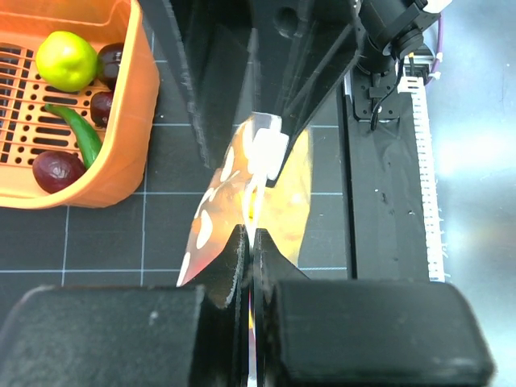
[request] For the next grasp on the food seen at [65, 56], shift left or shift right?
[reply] left
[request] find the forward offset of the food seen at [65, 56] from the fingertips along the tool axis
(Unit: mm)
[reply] about 301mm
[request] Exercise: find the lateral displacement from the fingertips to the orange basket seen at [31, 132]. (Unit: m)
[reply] 0.314m left
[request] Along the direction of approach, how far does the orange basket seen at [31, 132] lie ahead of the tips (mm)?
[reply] about 269mm
